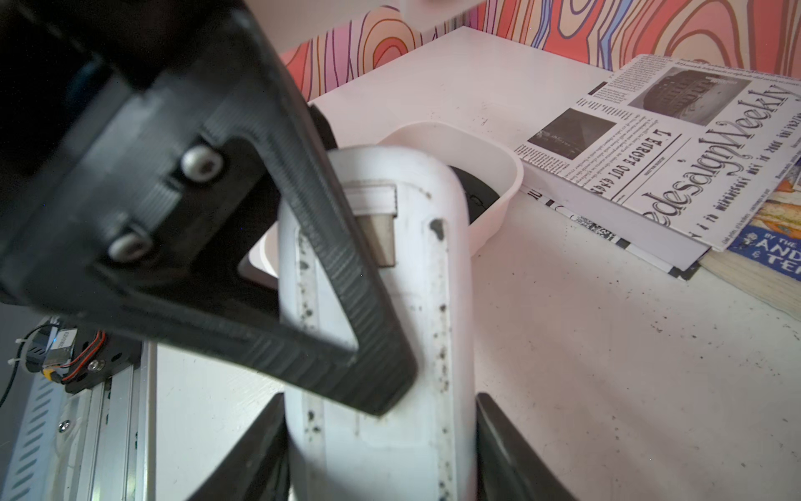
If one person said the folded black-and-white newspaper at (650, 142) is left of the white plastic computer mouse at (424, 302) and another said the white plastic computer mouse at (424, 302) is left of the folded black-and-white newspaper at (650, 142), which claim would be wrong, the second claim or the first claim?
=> the first claim
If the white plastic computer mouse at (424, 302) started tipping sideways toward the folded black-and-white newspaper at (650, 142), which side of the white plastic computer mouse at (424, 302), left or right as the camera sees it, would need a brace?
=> right
